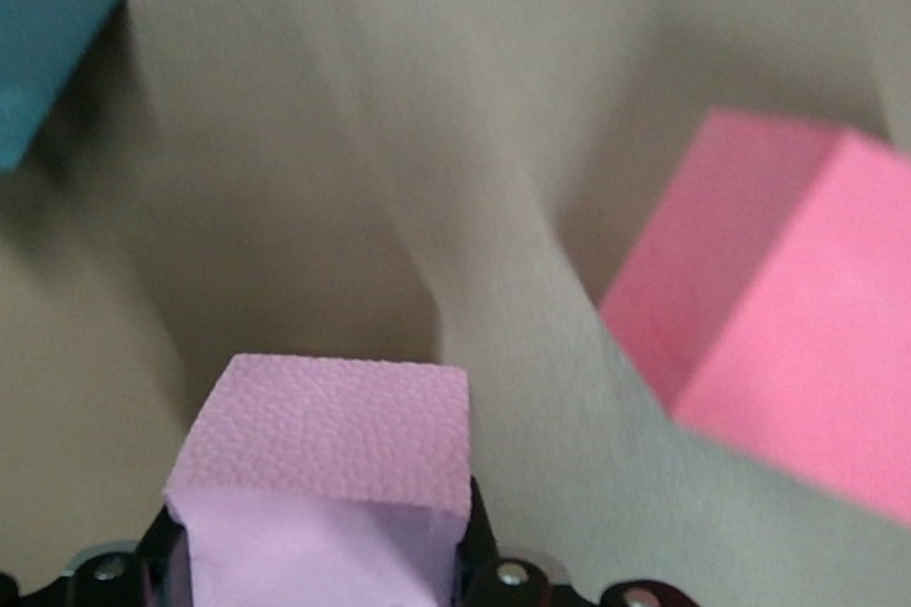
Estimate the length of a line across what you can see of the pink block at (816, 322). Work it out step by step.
True span ≈ 6.0 cm
Endpoints: (755, 458), (894, 153)
Span in the image = √((894 − 755)² + (458 − 153)²) = 335 px
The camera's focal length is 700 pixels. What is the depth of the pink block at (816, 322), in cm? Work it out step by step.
Depth = focal length × true span ÷ span in the image = 700 × 6.0 ÷ 335 = 12.5 cm
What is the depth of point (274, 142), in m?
0.184
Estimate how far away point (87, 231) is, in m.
0.196
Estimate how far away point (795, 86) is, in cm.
17.0
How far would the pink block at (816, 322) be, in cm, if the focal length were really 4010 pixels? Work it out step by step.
Depth = focal length × true span ÷ span in the image = 4010 × 6.0 ÷ 335 = 71.8 cm
